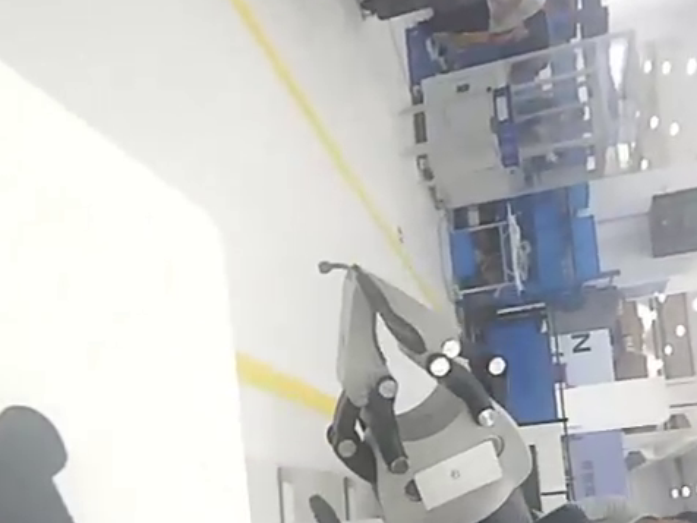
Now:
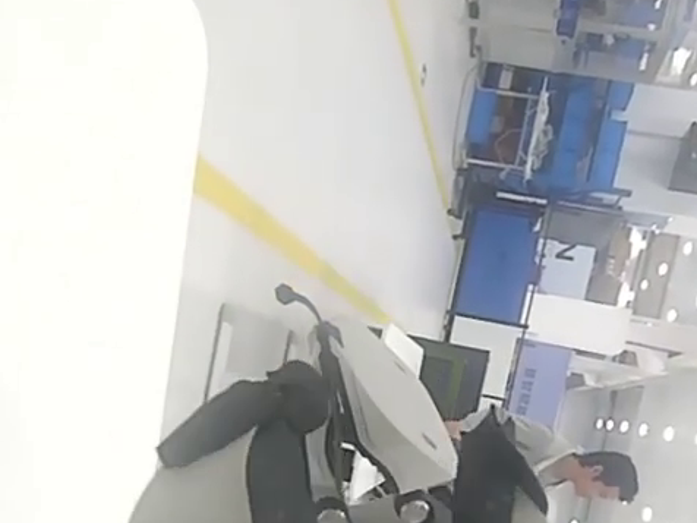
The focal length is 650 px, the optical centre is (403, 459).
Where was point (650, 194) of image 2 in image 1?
[638, 266]
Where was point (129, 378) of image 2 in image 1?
[211, 502]
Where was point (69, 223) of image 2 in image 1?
[143, 382]
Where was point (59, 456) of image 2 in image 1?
out of view
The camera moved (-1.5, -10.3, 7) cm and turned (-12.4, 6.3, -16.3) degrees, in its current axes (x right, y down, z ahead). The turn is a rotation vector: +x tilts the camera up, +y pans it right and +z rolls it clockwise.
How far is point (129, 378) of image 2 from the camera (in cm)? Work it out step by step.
Match in image 1: (211, 502)
Lens distortion: small
With the camera's turn undone = (211, 502) rotated by (12.4, -6.3, 16.3) degrees = (143, 291)
Parallax in y = 291 - 378 = -87 px
Pixels from centre = 291 - 459 = -168 px
Depth = (focal length * move down - pixels from centre * move ahead) / parallax = (650 * (-10.3) - (-168) * 7) / (-87) = (-6695 - (-1176)) / (-87) = -5519 / (-87) = 63.4 cm
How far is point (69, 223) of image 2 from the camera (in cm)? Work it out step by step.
Match in image 1: (143, 382)
Lens distortion: small
With the camera's turn undone = (143, 382) rotated by (12.4, -6.3, 16.3) degrees = (94, 135)
Parallax in y = 135 - 223 = -88 px
Pixels from centre = 135 - 459 = -324 px
Depth = (focal length * move down - pixels from centre * move ahead) / parallax = (650 * (-10.3) - (-324) * 7) / (-88) = (-6695 - (-2268)) / (-88) = -4427 / (-88) = 50.3 cm
